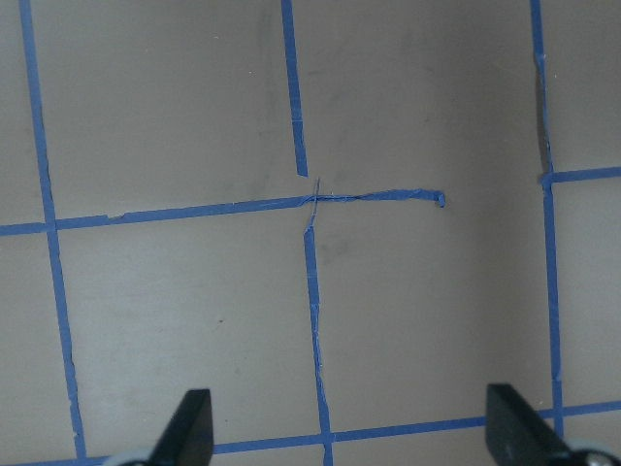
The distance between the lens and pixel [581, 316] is 0.453m.
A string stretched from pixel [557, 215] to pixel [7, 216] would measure 0.534m.
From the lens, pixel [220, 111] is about 0.427m away.
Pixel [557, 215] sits 0.445m from the camera.
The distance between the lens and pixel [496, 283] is 0.448m.
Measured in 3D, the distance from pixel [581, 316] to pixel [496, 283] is 0.095m.
